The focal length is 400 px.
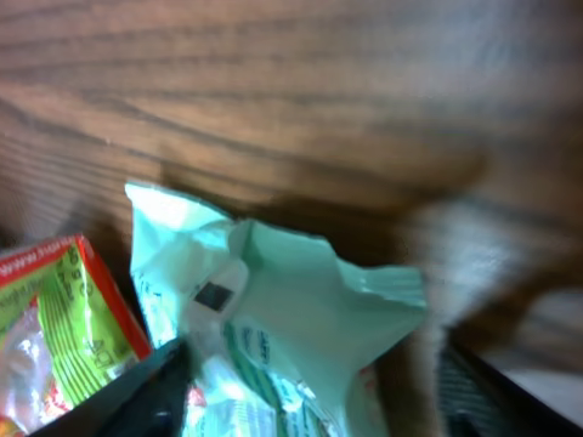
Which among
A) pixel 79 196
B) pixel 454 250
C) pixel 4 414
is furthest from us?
pixel 4 414

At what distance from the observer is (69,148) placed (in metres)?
0.13

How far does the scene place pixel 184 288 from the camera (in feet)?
0.32

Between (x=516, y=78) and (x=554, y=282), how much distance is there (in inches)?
1.55

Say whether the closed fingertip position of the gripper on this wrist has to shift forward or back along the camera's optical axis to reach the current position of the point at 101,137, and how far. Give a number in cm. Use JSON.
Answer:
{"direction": "forward", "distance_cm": 2.7}

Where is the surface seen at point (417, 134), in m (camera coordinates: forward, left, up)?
(0.072, -0.024, 0.016)

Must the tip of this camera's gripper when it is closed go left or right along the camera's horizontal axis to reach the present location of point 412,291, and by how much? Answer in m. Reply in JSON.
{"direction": "right", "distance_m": 0.023}

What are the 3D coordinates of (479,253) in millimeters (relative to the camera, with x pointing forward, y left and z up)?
(78, -38, -7)

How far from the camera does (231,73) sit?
87mm

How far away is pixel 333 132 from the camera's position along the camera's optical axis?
8.1cm

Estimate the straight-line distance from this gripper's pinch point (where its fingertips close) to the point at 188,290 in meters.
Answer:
0.03

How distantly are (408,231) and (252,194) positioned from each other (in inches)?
1.59

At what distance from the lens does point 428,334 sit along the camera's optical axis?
0.09m

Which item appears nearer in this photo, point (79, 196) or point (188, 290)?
point (188, 290)

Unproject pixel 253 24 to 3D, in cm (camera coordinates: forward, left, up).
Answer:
(7.9, 0.8, 3.9)

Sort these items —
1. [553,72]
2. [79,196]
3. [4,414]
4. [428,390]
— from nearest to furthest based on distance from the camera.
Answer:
[553,72] → [428,390] → [79,196] → [4,414]

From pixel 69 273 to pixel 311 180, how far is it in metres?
0.09

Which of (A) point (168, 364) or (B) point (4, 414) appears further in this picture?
(B) point (4, 414)

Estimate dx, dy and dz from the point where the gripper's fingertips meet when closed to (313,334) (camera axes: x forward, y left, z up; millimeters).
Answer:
(-10, 0, 9)

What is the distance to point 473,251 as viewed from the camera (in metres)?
0.08

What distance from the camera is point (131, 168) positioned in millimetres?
122

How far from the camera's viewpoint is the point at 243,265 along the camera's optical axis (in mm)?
95

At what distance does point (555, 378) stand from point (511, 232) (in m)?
0.04

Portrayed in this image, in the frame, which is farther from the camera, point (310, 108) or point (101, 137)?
point (101, 137)

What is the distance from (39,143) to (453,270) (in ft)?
0.47

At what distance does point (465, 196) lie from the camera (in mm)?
73
